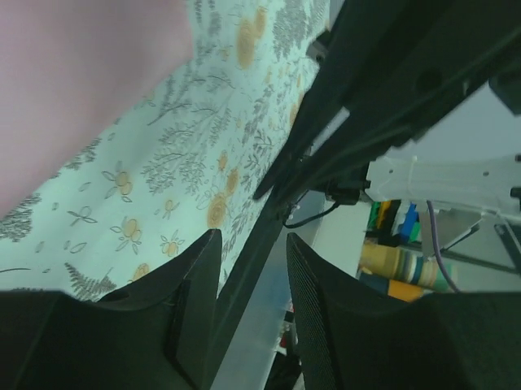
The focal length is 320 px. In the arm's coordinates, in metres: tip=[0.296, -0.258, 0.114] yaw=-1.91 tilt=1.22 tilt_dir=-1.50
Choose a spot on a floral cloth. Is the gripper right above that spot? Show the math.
Floral cloth: at (172, 172)
Spot straight below the gripper: (91, 198)
Error right in the picture ≈ 0.075 m
Error up in the picture ≈ -0.015 m, after correcting for the viewing angle (in raw pixels, the point is above the landing spot)
Picture right, in the arm's axes = (cos(yaw), sin(yaw)) = (cos(-1.91), sin(-1.91)) = (-0.333, -0.943)
Picture up, in the arm's axes = (-sin(yaw), cos(yaw)) = (0.943, -0.333)
Move = error right × picture right + error up × picture up = 0.075 × (-0.333, -0.943) + (-0.015) × (0.943, -0.333) = (-0.039, -0.066) m
Goal = tip + move = (0.296, -0.258) + (-0.039, -0.066) = (0.257, -0.324) m
Length of the move = √((-0.039)² + (-0.066)²) = 0.077 m
Lined up (within 0.02 m)? 0.077 ≥ 0.02, so no
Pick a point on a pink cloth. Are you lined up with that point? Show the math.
Pink cloth: at (80, 60)
Spot straight below the gripper: (91, 198)
Error right in the picture ≈ 0.011 m, after correcting for the viewing angle (in raw pixels, the point is left of the landing spot)
Error up in the picture ≈ 0.073 m
Picture right, in the arm's axes = (cos(yaw), sin(yaw)) = (cos(-1.91), sin(-1.91)) = (-0.333, -0.943)
Picture up, in the arm's axes = (-sin(yaw), cos(yaw)) = (0.943, -0.333)
Move = error right × picture right + error up × picture up = 0.011 × (-0.333, -0.943) + 0.073 × (0.943, -0.333) = (0.065, -0.035) m
Goal = tip + move = (0.296, -0.258) + (0.065, -0.035) = (0.361, -0.293) m
Length of the move = √(0.065² + (-0.035)²) = 0.074 m
Lined up (within 0.02 m)? 0.074 ≥ 0.02, so no
